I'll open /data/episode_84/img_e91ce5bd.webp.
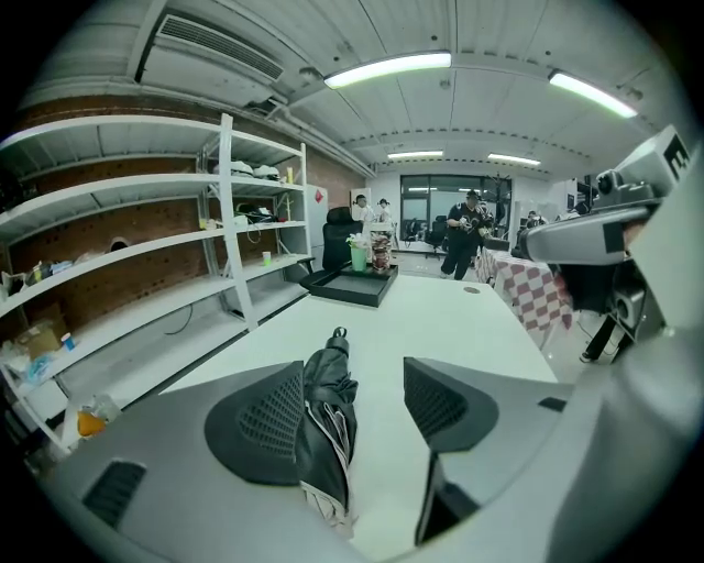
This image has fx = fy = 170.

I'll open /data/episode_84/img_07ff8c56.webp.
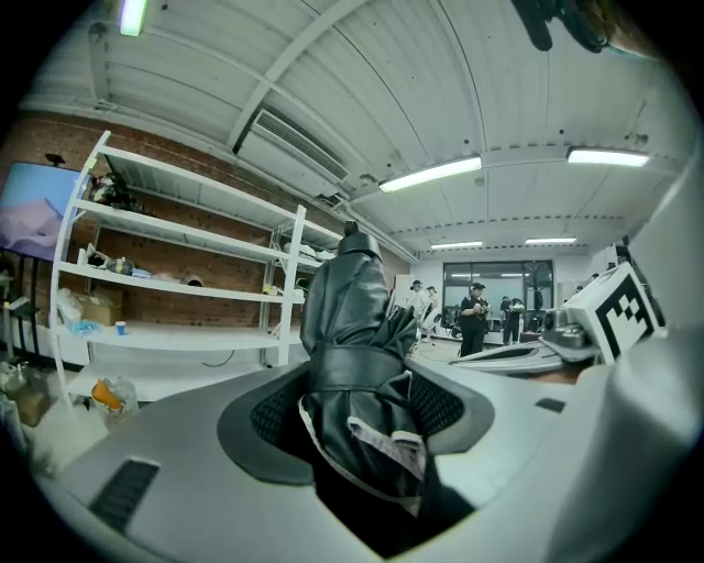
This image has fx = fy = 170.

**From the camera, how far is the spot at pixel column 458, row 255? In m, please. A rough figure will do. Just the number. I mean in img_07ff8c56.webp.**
4.7

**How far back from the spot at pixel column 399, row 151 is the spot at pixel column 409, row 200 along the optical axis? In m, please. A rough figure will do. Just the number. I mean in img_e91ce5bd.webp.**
1.2

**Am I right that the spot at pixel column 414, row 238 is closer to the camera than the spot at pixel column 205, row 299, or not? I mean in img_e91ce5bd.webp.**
No.

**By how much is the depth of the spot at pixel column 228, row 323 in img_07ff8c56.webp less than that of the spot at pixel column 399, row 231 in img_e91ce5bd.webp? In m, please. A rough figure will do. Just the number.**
3.5

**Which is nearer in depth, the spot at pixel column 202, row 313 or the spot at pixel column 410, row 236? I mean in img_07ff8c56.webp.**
spot at pixel column 202, row 313

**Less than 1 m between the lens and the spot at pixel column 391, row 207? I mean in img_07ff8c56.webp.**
No.

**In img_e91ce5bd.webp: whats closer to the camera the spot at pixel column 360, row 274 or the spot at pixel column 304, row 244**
spot at pixel column 360, row 274

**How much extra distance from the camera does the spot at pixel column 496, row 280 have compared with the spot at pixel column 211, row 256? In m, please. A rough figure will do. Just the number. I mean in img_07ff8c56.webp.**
2.6

